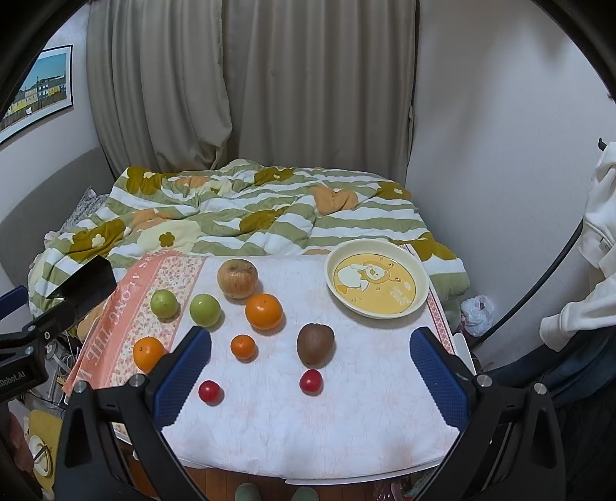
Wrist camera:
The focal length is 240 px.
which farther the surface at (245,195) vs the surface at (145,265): The surface at (245,195).
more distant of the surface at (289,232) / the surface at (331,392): The surface at (289,232).
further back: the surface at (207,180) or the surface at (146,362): The surface at (207,180).
